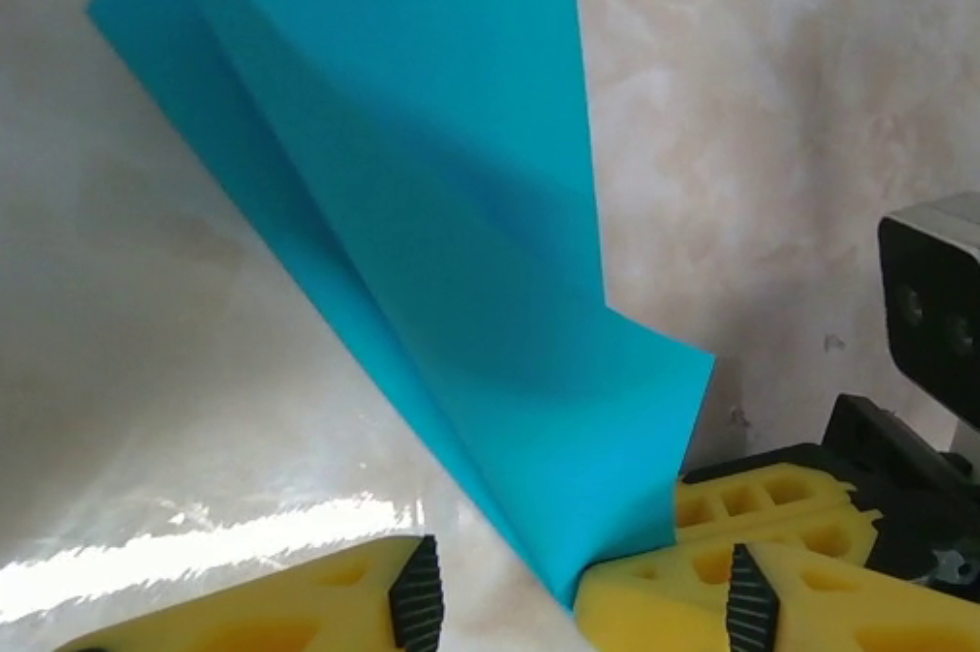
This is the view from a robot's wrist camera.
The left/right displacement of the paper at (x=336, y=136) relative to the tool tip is 3 cm left.
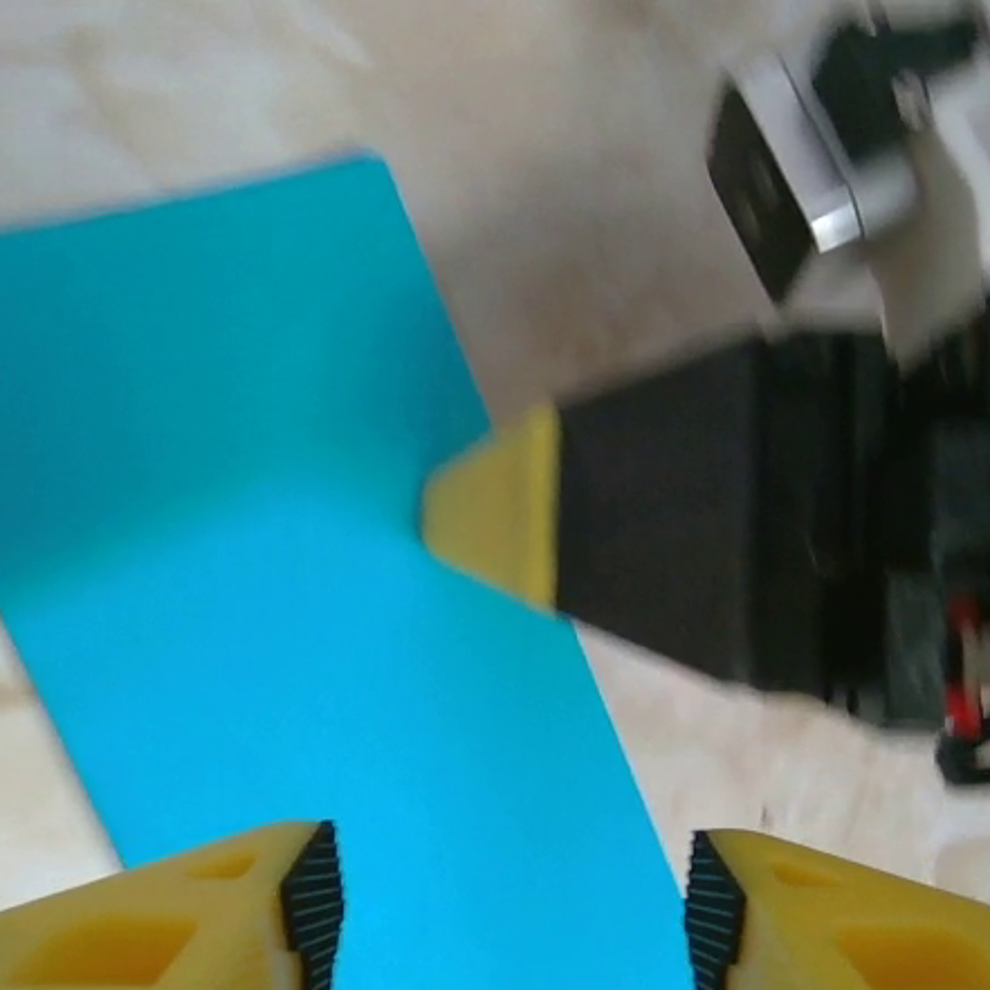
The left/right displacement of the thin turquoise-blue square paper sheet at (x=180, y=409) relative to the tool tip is 6 cm left.
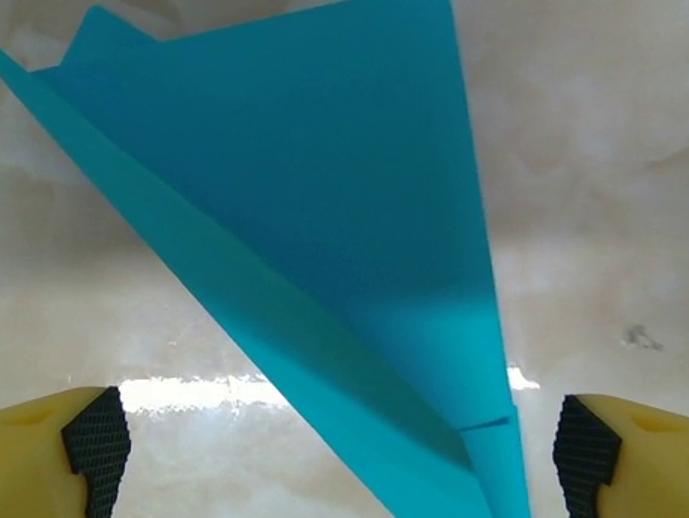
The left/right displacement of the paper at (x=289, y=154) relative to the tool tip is 1 cm left.
